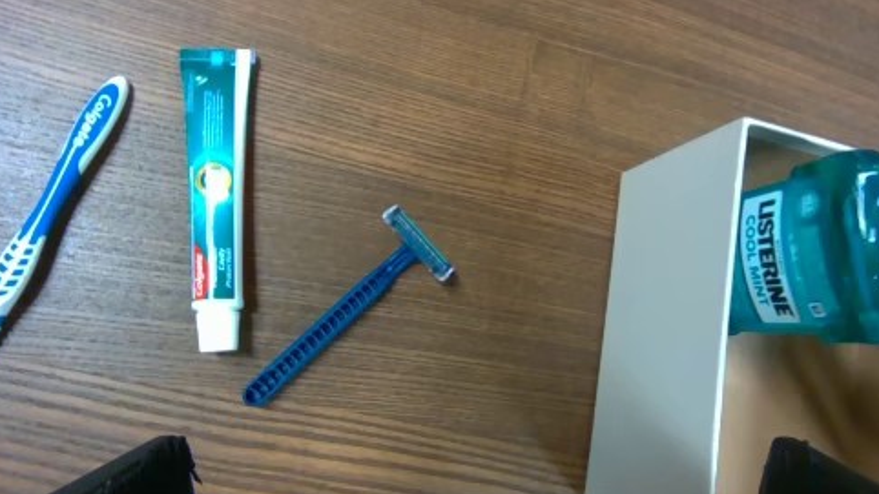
### Cropping away the upper part of the picture bit by bit, which of the tube located at (214, 66) or the bottle located at (847, 243) is the last to remain?
Options: the bottle | the tube
the bottle

### Would 'it's to the right of the bottle located at (847, 243)' be a correct hint for locating the blue razor located at (416, 252) in this photo?
Options: yes | no
no

### To grab the bottle located at (847, 243), should the gripper head right or left in the camera's view?
Options: left | right
right

### In a left-right flipped copy of this picture, which side would the blue razor located at (416, 252) be on relative to the tube located at (214, 66), left or right?
Options: right | left
left

